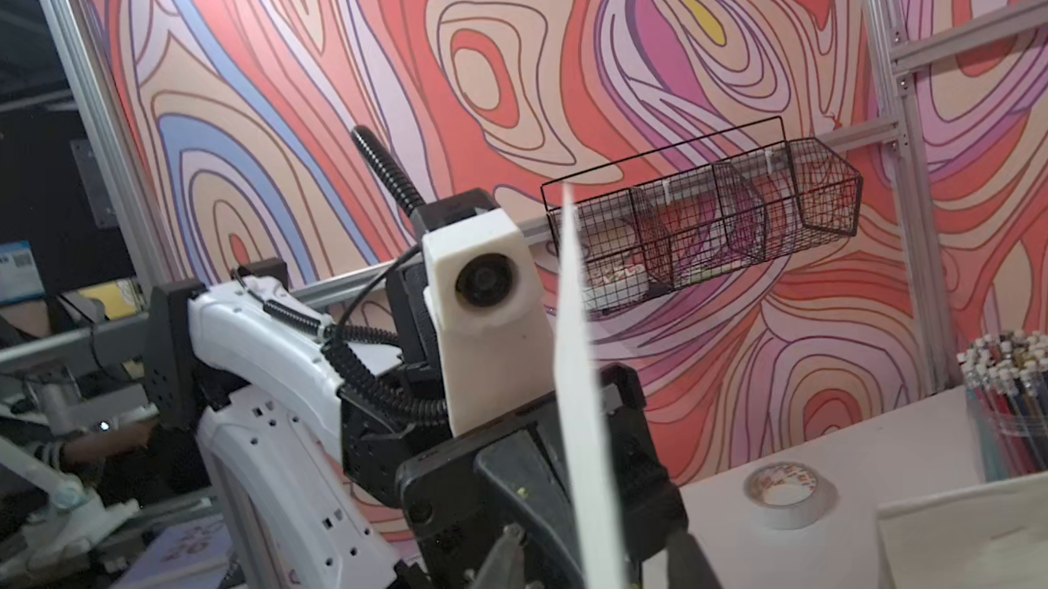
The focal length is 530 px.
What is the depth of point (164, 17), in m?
0.65
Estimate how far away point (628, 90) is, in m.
0.74
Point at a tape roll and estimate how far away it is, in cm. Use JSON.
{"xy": [784, 490], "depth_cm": 63.3}
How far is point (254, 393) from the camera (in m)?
0.43
